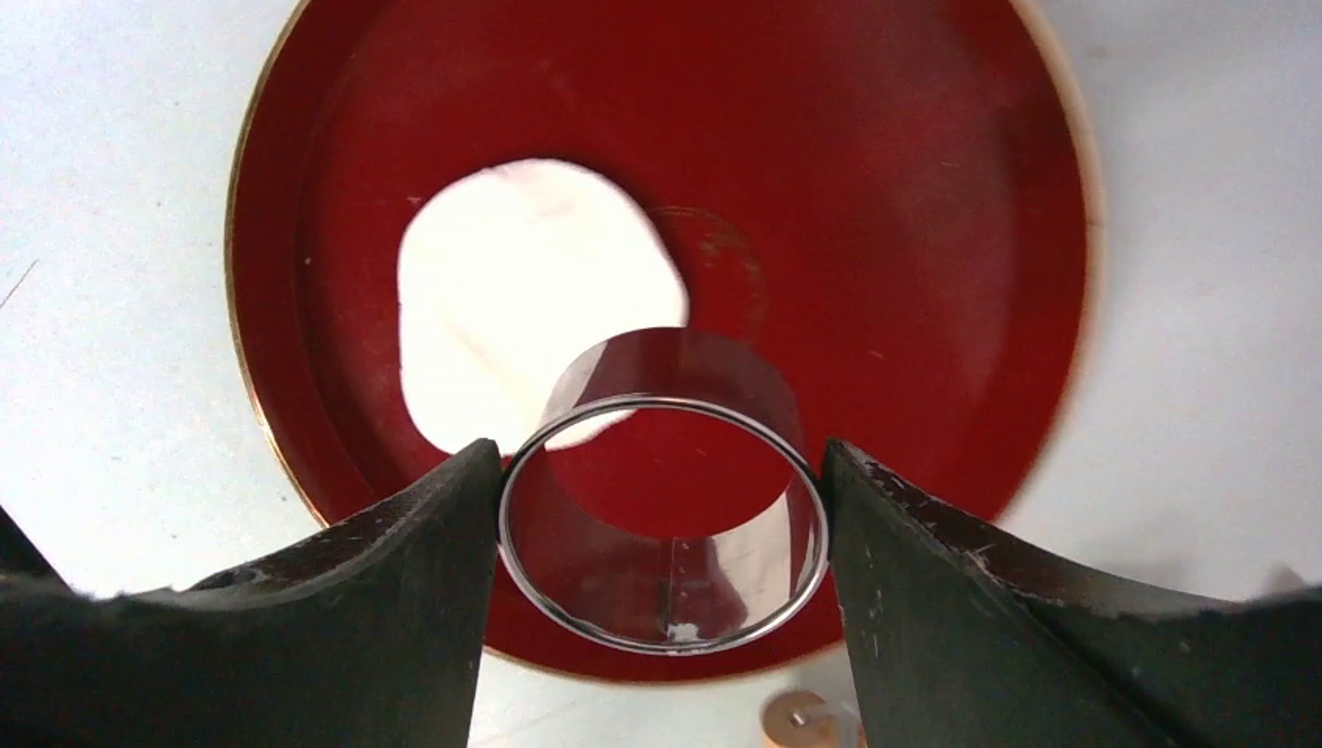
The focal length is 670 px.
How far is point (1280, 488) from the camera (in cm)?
28.7
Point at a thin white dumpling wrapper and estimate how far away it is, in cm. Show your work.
Position in the image: (538, 273)
Opposite edges: (401, 378), (634, 203)
Span in the image = √((634 − 401)² + (378 − 203)²) = 291 px
Real span ≈ 11.0 cm
Distance = focal length × real span / span in the image = 670 × 11.0 / 291 = 25.3 cm
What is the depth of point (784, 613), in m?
0.143
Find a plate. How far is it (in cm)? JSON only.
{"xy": [833, 139], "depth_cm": 24.3}
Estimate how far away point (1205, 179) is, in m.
0.255
